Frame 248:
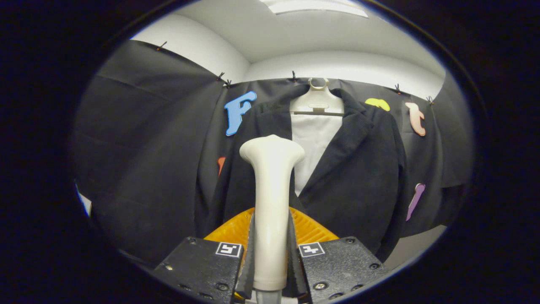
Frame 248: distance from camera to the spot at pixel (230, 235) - 0.082 metres
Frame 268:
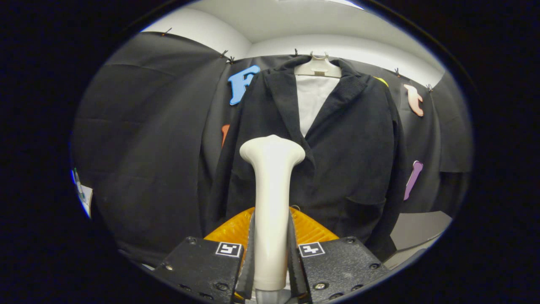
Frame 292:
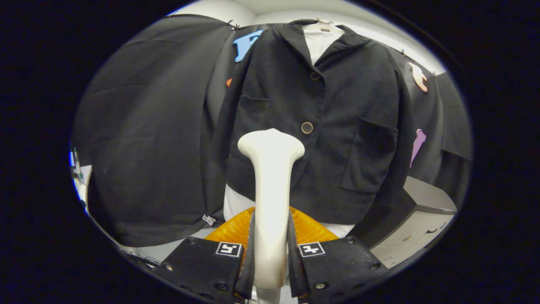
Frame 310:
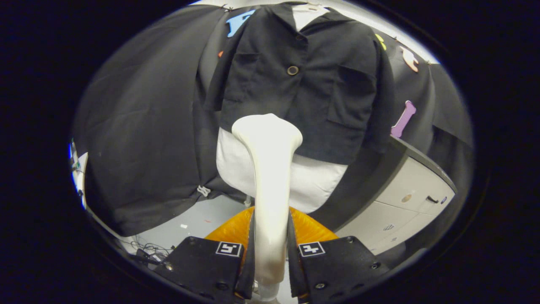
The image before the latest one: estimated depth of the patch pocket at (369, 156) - 0.211 metres
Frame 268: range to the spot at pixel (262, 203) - 0.118 metres
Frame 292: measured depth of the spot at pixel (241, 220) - 0.107 metres
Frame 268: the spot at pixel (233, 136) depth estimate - 0.332 metres
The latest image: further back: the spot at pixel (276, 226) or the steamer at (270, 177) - the steamer at (270, 177)
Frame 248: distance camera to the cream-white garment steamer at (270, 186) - 0.127 metres
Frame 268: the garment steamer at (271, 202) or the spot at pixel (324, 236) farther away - the garment steamer at (271, 202)
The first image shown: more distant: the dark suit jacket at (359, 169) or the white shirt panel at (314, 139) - the white shirt panel
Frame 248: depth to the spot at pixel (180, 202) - 0.616 metres
